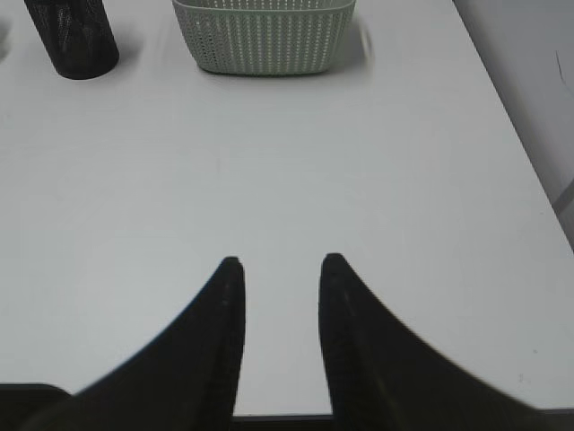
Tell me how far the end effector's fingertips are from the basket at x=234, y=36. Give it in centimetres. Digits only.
39.2
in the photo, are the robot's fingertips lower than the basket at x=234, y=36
yes
